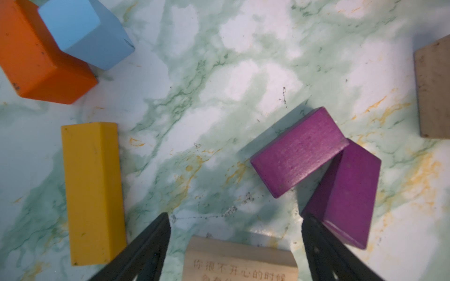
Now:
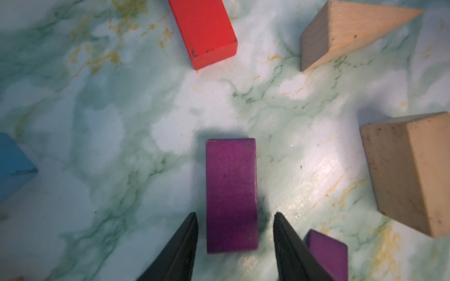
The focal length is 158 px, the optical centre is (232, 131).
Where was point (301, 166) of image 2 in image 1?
[346, 80]
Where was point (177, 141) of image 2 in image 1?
[239, 41]
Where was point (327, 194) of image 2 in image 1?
[368, 110]
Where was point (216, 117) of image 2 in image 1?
[274, 25]
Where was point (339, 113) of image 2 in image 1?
[393, 36]
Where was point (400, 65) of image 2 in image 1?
out of view
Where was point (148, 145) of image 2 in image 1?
[215, 41]
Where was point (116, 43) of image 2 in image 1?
out of view
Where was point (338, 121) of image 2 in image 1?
[391, 43]
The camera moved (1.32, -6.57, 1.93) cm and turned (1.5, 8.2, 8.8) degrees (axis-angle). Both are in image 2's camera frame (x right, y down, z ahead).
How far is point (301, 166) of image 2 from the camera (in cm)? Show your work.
Same point in image 1: (346, 80)
Lens distortion: small
Without the rotation = (346, 80) rotated by (-1.5, -8.2, -8.8) degrees = (306, 75)
Shift in y = 75 − 166 = -91 px
Pixels from centre = 75 − 131 = -56 px
Depth = (focal length × move down − pixels from centre × move ahead) / shift = (158 × (-6.57) − (-56) × 1.93) / (-91) = (-1038.06 − (-108.08)) / (-91) = -929.98 / (-91) = 10.2 cm
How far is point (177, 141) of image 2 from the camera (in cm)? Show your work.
Same point in image 1: (239, 41)
Lens distortion: small, but non-square pixels can throw off triangulation
Depth by eye ≈ 10.1 cm
